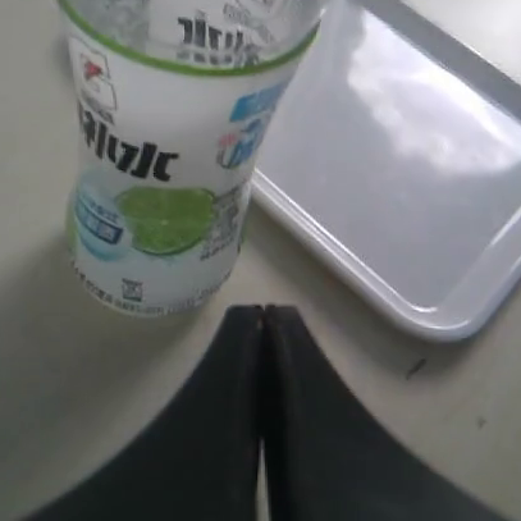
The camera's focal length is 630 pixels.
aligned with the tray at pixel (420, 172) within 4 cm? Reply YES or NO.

NO

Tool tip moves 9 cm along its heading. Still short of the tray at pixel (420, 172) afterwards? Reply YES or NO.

YES

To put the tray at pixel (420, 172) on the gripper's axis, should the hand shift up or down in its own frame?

down

